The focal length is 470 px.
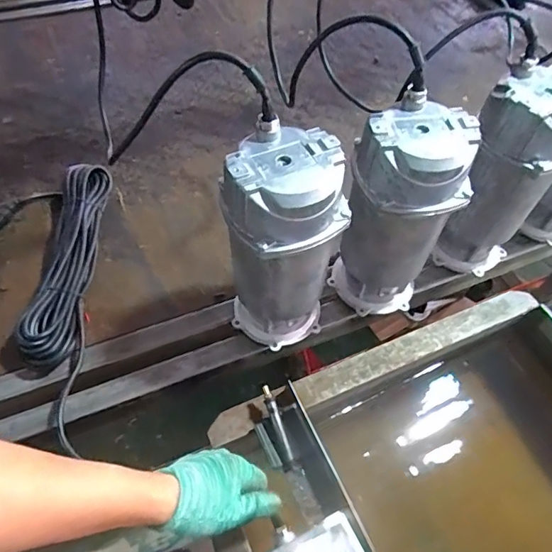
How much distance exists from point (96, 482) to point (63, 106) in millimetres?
822

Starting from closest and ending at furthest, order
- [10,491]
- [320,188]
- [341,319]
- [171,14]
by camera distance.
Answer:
[10,491]
[320,188]
[341,319]
[171,14]

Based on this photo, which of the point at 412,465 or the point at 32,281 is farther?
the point at 412,465

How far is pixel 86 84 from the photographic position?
1051 millimetres

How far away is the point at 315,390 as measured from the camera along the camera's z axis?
65.5cm

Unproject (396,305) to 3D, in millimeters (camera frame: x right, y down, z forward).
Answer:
(184, 45, 723)

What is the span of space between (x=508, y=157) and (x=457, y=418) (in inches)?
17.76

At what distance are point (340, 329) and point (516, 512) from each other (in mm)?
404

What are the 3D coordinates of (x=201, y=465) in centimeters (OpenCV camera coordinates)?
(-7.7, 19.4, 48.6)

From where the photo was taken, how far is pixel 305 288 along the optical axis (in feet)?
1.86

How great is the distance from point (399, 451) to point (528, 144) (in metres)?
0.54

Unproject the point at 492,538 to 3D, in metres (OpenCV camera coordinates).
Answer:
(0.340, 0.412, 0.745)

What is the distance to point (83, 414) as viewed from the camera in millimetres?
619

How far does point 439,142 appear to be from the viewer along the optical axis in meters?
0.51

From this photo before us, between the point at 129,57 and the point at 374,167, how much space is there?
82.4 centimetres

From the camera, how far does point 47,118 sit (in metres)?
0.96

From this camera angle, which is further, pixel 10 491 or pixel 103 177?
pixel 103 177

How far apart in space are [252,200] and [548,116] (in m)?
0.36

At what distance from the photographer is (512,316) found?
2.456 ft

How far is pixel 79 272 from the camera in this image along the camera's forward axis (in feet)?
2.28

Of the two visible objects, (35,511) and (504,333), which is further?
(504,333)

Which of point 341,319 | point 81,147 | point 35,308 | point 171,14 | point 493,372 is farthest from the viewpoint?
point 171,14

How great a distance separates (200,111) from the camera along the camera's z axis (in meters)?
1.01
